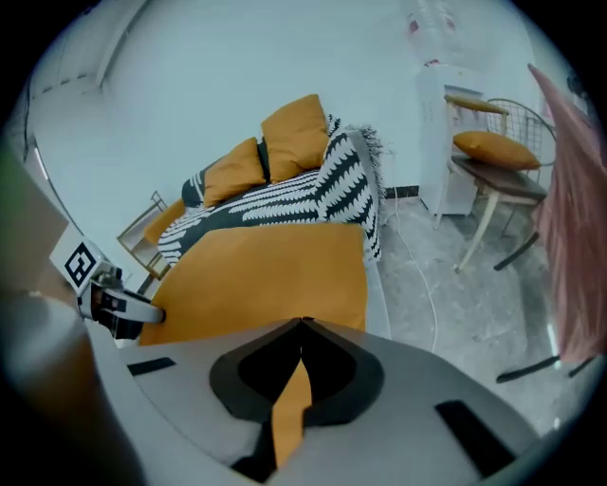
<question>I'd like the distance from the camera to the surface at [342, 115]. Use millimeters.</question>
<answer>Around 686 millimeters.</answer>
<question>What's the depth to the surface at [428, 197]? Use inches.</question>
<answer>Around 29.8 inches.</answer>
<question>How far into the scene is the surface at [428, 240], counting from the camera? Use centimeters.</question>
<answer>Around 63.2 centimeters.</answer>
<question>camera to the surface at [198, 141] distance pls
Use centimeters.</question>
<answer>Around 91.0 centimeters.</answer>
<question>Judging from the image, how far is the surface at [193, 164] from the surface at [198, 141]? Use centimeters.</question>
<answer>Around 24.2 centimeters.</answer>
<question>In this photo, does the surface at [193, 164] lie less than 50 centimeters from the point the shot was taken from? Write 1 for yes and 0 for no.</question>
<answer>0</answer>
